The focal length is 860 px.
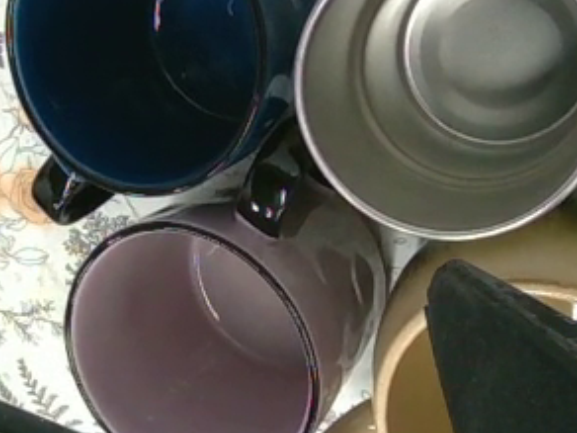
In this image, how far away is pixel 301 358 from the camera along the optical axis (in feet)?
1.036

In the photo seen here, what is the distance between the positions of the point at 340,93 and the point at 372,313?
0.278 feet

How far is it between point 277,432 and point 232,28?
0.143 meters

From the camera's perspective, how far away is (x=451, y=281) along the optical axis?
141mm

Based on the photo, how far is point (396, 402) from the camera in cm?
24.4

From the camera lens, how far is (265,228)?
0.252m

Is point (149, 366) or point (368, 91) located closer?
point (368, 91)

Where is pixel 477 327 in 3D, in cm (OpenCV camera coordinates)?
(2.7, 1.6, 12.9)

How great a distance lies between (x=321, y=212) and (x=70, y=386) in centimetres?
18.5

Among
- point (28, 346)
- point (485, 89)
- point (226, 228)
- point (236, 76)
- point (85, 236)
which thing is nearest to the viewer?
point (226, 228)

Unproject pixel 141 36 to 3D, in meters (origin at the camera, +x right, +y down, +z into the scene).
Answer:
(-0.056, -0.068, 0.315)

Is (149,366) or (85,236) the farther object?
(85,236)

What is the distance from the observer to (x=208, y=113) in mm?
322

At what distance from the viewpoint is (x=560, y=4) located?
0.277 metres

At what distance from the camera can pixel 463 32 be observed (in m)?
0.290

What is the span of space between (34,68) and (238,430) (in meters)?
0.137

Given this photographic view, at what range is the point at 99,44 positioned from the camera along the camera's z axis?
294 millimetres

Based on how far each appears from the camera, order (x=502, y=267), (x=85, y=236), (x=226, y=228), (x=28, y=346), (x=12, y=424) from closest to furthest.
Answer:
(x=502, y=267)
(x=226, y=228)
(x=85, y=236)
(x=28, y=346)
(x=12, y=424)

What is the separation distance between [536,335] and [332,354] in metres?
0.153

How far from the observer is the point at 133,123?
0.958ft

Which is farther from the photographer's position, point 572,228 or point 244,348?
point 244,348

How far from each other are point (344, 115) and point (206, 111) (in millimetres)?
87

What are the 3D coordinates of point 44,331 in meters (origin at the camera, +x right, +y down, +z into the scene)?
(-0.117, 0.055, 0.402)
